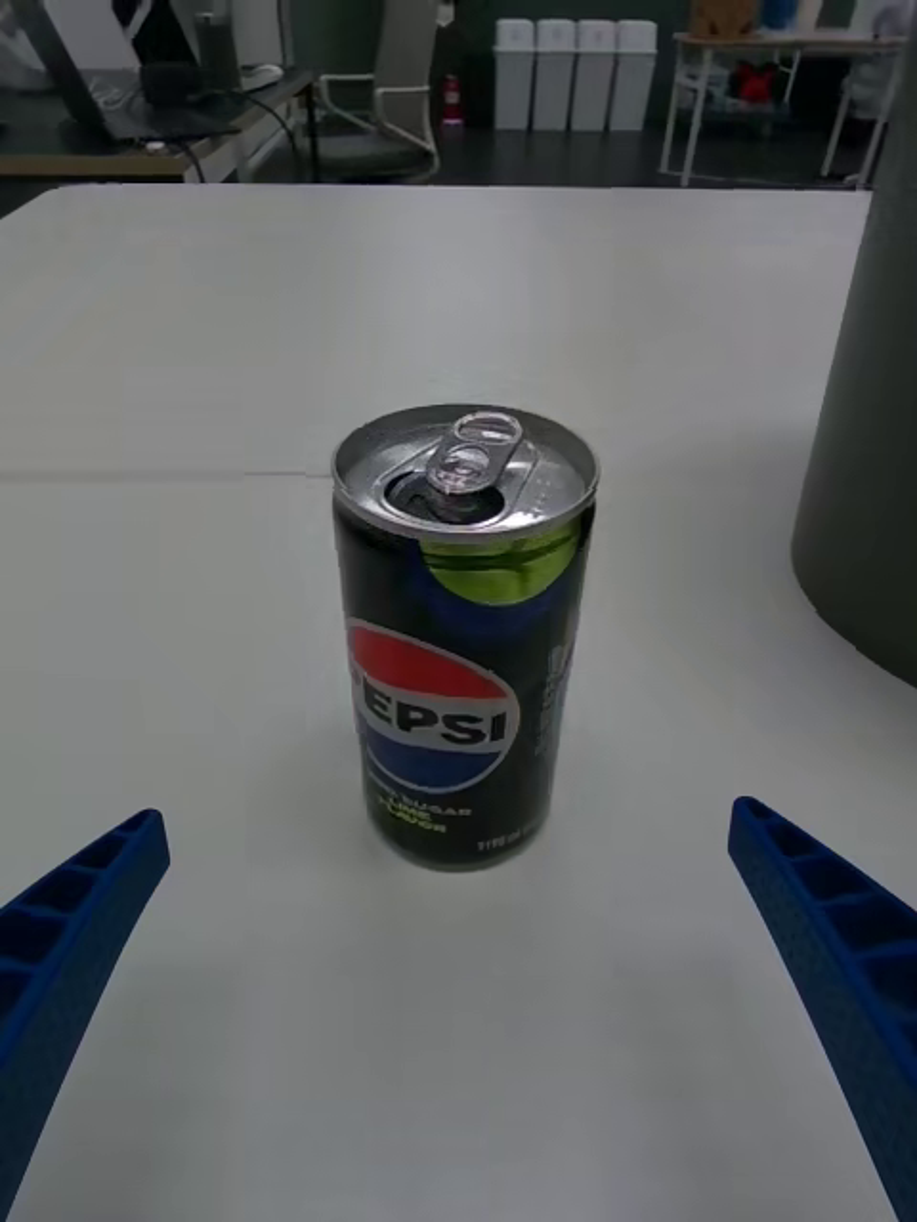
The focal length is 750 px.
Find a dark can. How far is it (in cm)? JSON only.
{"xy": [467, 634], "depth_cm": 13.9}
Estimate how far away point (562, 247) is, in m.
0.66
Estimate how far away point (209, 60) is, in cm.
172.4
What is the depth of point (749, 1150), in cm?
15.0
